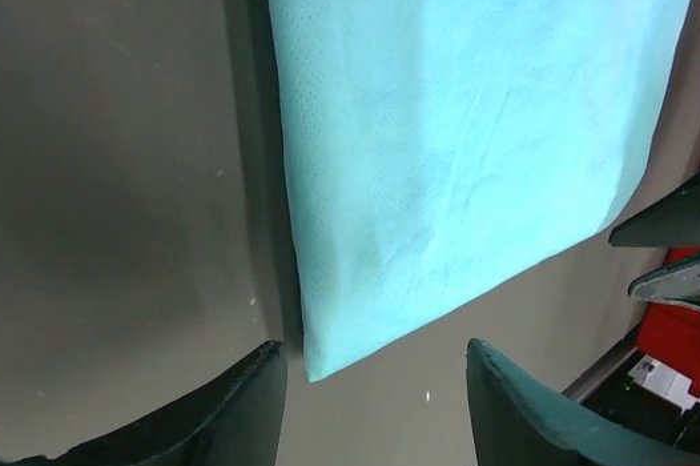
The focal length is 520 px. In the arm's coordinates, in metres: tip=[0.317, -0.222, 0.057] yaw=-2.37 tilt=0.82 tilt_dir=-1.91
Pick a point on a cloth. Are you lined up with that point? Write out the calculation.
Cloth: at (473, 107)
Going straight down, the gripper lands at: (316, 313)
Error right in the image ≈ 0.064 m
Error up in the image ≈ 0.055 m
Image right, in the arm's axes = (cos(yaw), sin(yaw)) = (cos(-2.37), sin(-2.37)) = (-0.717, -0.697)
Image up, in the arm's axes = (-sin(yaw), cos(yaw)) = (0.697, -0.717)
Move = error right × image right + error up × image up = 0.064 × (-0.717, -0.697) + 0.055 × (0.697, -0.717) = (-0.008, -0.084) m
Target = tip + move = (0.317, -0.222) + (-0.008, -0.084) = (0.309, -0.306) m
Length of the move = √((-0.008)² + (-0.084)²) = 0.084 m
Lined up (within 0.02 m)? 0.084 ≥ 0.02, so no
